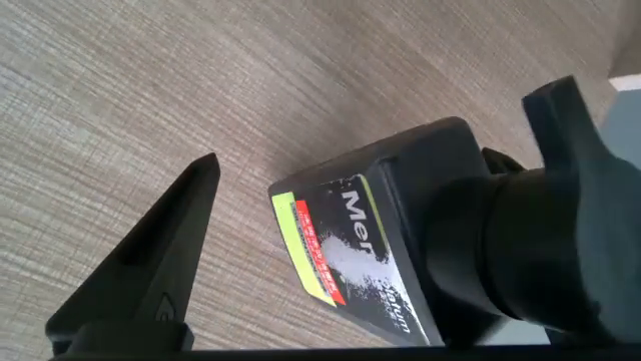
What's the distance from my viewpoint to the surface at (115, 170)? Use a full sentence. The depth of the surface at (115, 170) is 15 cm.
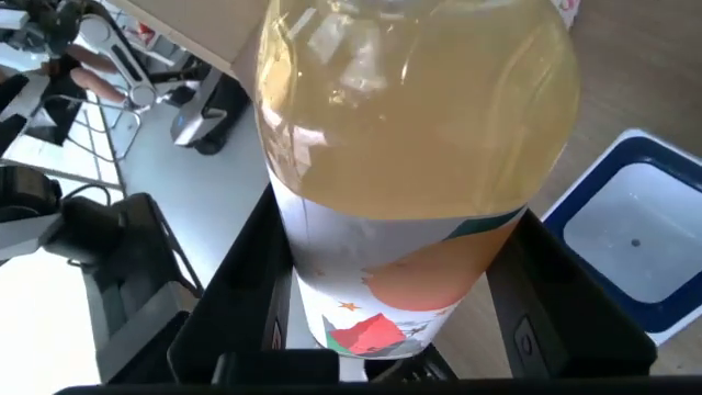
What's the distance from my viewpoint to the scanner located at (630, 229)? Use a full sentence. The depth of the scanner located at (630, 229) is 19 cm.
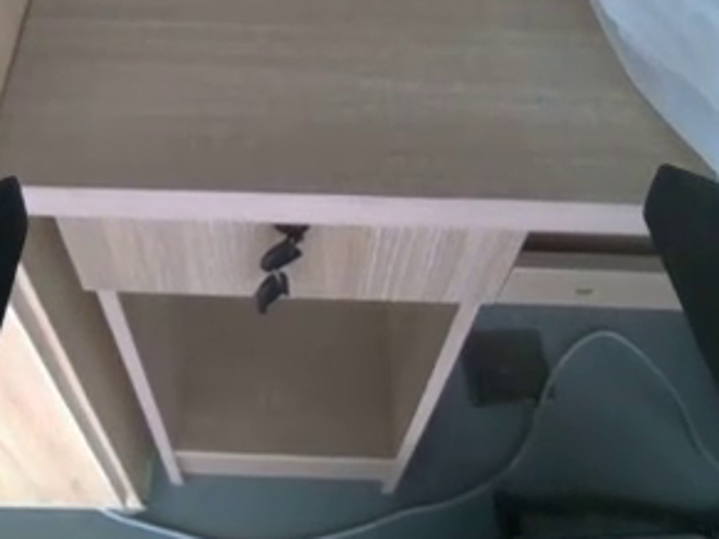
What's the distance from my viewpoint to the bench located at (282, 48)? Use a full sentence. The depth of the bench located at (282, 48) is 47 cm.
